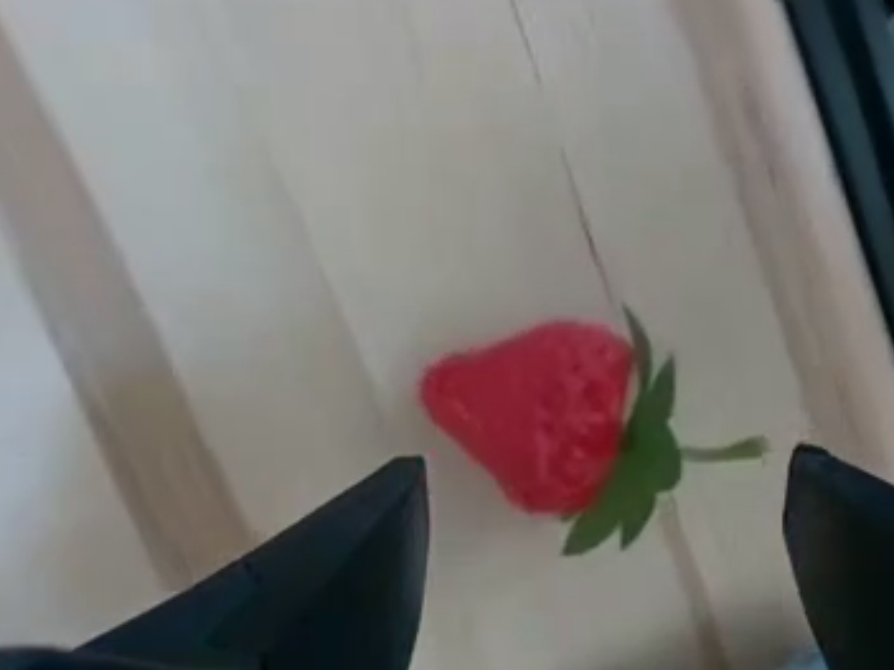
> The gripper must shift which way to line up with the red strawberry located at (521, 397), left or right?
left
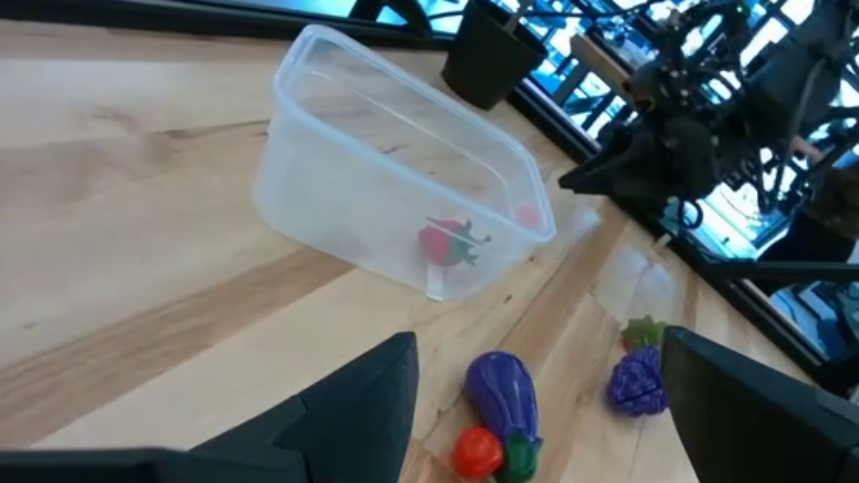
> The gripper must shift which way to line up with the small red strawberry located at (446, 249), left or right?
left
